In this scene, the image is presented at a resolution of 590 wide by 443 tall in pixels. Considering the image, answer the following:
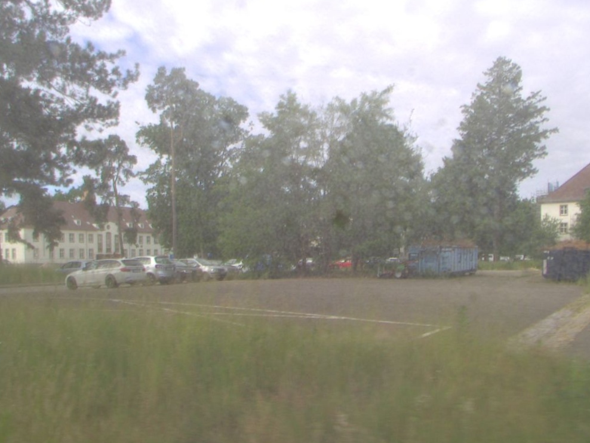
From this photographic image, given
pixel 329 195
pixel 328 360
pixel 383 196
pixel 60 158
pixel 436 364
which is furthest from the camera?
pixel 329 195

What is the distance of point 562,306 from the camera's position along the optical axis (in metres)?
17.0

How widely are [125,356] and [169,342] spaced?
47 centimetres

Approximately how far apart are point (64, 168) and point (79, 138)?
139 inches

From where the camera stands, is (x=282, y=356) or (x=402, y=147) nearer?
(x=282, y=356)

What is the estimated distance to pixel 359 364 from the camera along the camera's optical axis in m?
5.26

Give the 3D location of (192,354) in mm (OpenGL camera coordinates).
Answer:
(-977, -1218, -5515)

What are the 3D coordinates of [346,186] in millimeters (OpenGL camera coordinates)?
(2939, 1902, -33574)

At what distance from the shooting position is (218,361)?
5.50m

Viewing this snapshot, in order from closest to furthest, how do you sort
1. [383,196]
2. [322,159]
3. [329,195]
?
[383,196], [329,195], [322,159]

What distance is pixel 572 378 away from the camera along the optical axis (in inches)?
236

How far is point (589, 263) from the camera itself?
2832cm

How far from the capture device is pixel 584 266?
28371 mm

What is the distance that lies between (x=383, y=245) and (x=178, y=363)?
26.7m

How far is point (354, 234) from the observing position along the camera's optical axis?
107ft

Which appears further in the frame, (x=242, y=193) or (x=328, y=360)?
(x=242, y=193)

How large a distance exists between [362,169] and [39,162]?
18461 millimetres

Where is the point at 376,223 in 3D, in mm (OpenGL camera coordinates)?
(4727, -136, -34227)

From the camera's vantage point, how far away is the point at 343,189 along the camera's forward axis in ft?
98.6

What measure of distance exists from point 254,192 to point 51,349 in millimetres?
30247

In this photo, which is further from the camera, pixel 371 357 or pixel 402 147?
pixel 402 147

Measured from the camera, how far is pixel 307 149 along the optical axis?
108ft

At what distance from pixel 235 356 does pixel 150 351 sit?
0.76 meters
